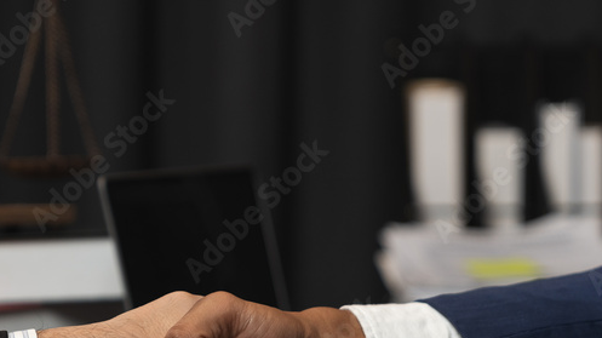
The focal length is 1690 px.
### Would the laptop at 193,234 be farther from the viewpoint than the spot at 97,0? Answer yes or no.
no

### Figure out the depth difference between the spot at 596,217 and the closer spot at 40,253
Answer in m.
About 0.39 meters.

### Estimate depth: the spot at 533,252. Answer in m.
Close to 1.64 meters.

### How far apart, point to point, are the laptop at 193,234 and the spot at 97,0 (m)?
About 0.59 meters apart.

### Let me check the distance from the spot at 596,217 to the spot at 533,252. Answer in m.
It comes to 0.19 meters.

